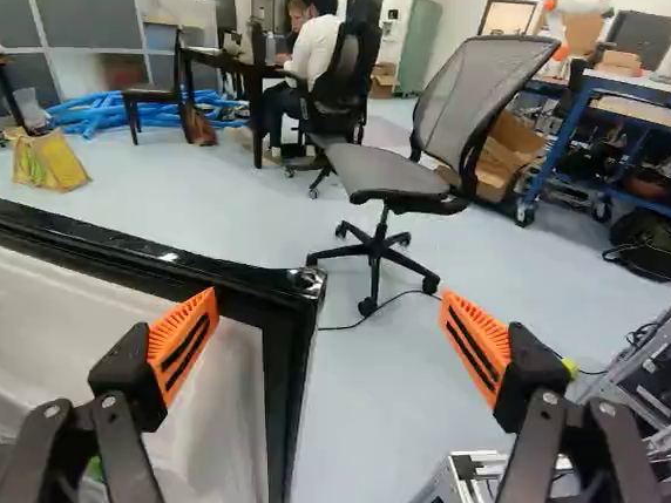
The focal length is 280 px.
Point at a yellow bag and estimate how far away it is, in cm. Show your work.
Pixel: (45, 163)
Edges: (13, 164), (73, 153)
Span in the image = √((73 - 13)² + (164 - 153)²) = 61 px
Physical span ≈ 38.8 cm
Distance = focal length × physical span / span in the image = 280 × 38.8 / 61 = 178.1 cm
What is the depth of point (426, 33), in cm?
567.2
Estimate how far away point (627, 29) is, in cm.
410.7
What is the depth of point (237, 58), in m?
2.158
